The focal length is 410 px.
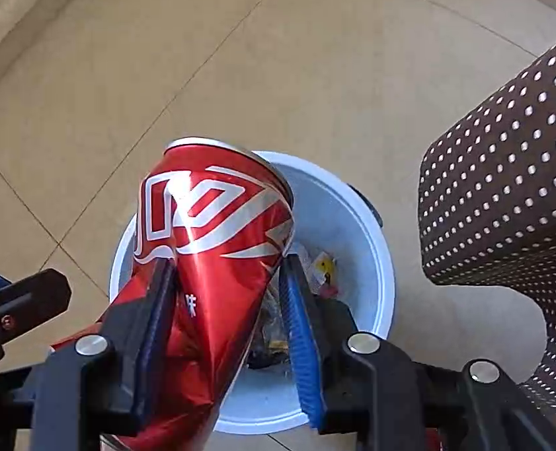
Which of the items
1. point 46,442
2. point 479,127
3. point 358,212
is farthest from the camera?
point 358,212

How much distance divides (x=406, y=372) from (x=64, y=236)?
70.7cm

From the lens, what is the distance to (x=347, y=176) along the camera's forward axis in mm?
617

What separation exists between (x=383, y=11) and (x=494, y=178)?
2.028 ft

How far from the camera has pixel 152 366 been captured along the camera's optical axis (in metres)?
0.078

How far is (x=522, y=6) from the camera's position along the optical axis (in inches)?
25.28

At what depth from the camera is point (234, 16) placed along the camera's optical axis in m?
0.723

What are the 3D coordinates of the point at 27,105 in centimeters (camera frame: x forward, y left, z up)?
(74.5, 54.8, 25.1)

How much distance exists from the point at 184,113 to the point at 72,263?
1.088 ft

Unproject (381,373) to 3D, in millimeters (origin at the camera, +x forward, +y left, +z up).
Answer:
(72, -20, -28)

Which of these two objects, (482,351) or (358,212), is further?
(482,351)

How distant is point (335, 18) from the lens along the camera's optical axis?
0.691 metres

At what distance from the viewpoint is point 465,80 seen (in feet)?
2.057

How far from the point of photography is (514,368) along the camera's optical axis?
0.508m

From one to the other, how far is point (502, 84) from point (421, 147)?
0.690 feet

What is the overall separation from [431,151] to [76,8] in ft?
3.041

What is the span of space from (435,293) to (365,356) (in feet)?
1.735

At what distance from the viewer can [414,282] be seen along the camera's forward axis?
56.5 centimetres

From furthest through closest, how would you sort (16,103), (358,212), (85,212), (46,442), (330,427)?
1. (16,103)
2. (85,212)
3. (358,212)
4. (330,427)
5. (46,442)

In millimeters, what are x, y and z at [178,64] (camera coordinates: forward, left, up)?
(712, 186, 304)

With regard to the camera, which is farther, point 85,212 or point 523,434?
point 85,212

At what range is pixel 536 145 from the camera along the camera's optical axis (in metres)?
0.159
